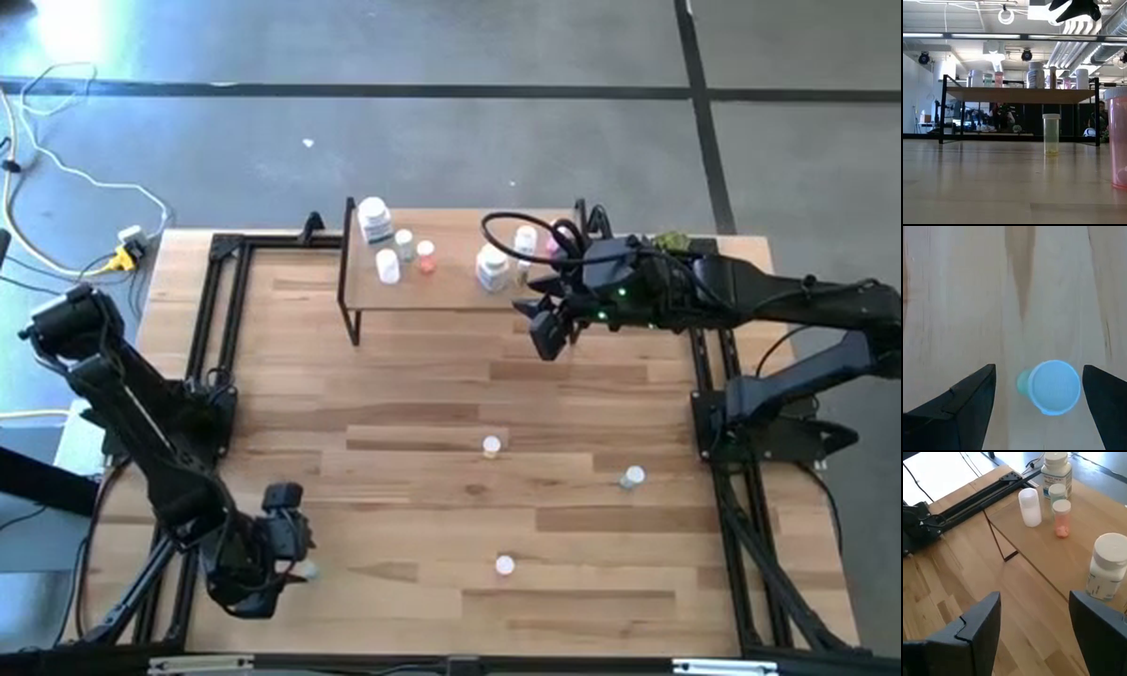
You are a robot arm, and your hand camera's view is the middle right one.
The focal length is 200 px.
- Please report the distance between the lens and the small bottle at (1054, 386).
a: 95 millimetres
b: 168 millimetres
c: 54 millimetres
- a: 95 millimetres
